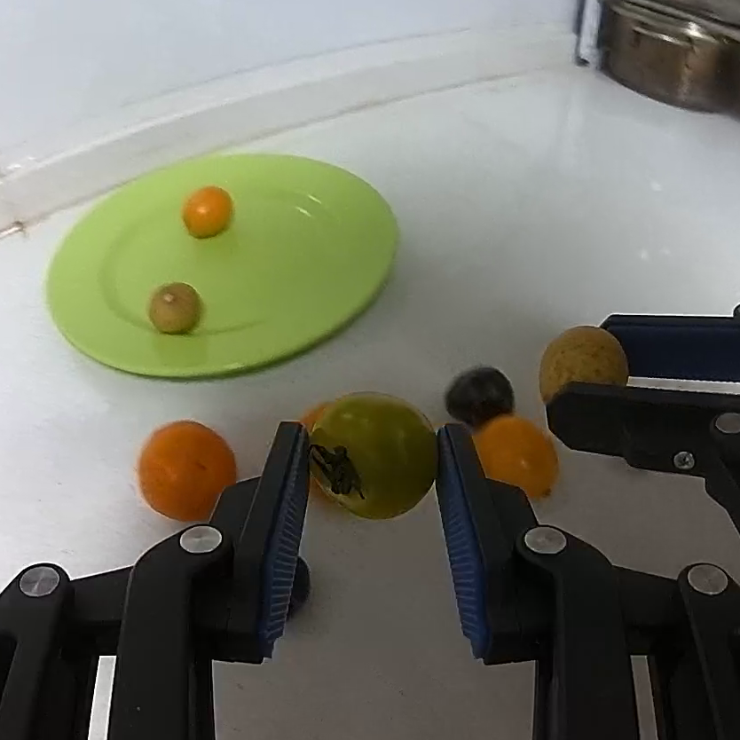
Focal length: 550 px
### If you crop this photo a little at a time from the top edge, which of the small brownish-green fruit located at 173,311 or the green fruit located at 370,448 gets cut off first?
the small brownish-green fruit

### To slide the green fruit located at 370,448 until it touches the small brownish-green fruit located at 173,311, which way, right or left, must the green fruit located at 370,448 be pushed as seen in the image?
left

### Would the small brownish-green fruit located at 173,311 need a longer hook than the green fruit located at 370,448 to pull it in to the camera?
yes

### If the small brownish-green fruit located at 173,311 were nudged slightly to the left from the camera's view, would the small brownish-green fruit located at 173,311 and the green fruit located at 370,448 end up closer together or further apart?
further apart

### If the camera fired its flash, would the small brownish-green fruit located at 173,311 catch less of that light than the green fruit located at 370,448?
yes

